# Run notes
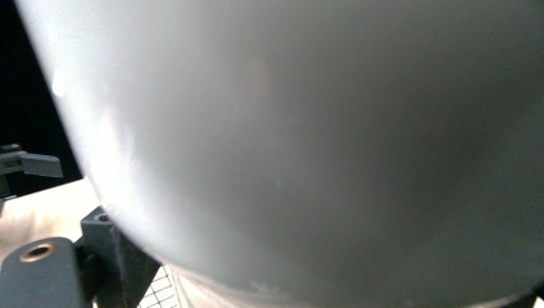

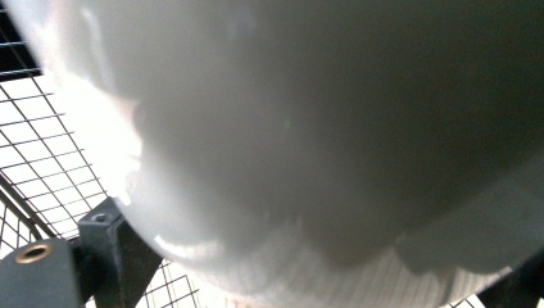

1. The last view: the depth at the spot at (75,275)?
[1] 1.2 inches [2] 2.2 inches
[2] 2.2 inches
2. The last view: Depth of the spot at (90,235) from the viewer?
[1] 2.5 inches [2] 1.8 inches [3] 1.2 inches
[1] 2.5 inches
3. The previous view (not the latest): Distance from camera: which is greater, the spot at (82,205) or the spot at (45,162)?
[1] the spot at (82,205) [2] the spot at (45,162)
[1] the spot at (82,205)
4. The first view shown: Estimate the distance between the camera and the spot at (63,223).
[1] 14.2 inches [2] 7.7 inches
[1] 14.2 inches
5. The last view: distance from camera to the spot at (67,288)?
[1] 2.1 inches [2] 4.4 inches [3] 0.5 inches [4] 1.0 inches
[1] 2.1 inches
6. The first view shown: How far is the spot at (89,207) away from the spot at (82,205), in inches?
0.5 inches.
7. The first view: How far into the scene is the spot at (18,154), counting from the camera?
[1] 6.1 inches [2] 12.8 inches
[2] 12.8 inches
